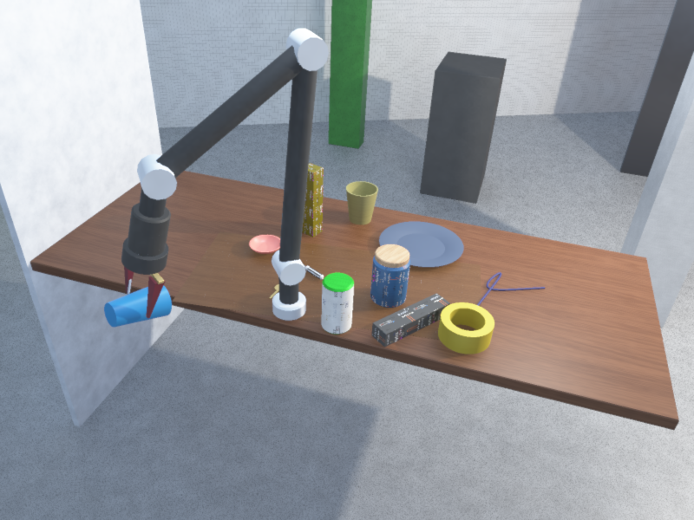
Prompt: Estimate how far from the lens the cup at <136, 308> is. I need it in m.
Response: 1.12 meters

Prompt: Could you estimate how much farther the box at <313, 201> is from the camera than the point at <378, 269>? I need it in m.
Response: 0.23 meters

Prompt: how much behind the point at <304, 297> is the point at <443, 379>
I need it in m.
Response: 0.69 meters

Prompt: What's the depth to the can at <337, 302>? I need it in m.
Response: 1.21 meters

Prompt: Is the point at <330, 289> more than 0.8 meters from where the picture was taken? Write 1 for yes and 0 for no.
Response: 1

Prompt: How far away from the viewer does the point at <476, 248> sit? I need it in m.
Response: 1.57 meters

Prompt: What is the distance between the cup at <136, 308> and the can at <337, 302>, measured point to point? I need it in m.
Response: 0.39 meters

